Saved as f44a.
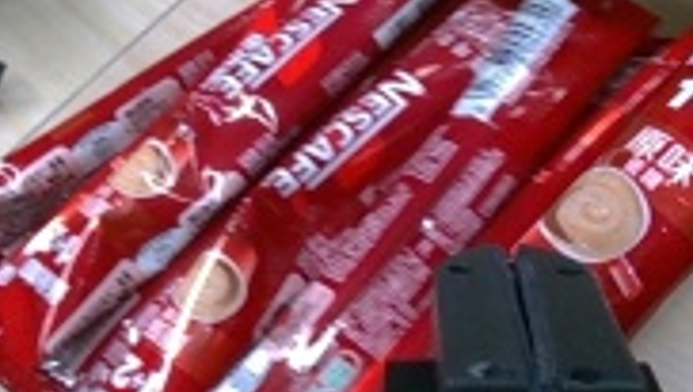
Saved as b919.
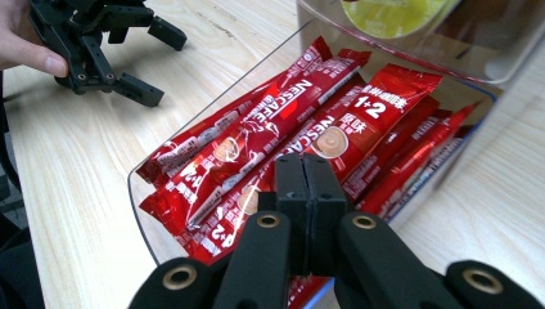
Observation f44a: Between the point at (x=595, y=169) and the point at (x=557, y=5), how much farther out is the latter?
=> 1.0in
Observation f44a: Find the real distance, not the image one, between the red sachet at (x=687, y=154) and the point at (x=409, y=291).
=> 2.2in
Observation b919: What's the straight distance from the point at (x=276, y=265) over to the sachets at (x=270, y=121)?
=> 4.4in
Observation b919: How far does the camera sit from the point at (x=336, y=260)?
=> 3.1in
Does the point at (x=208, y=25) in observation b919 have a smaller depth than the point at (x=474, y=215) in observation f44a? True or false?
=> false
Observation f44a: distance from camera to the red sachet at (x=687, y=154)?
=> 5.6in
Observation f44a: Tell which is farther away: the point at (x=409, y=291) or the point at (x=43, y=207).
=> the point at (x=43, y=207)
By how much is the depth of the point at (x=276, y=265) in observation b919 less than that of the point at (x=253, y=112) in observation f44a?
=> 5.2in
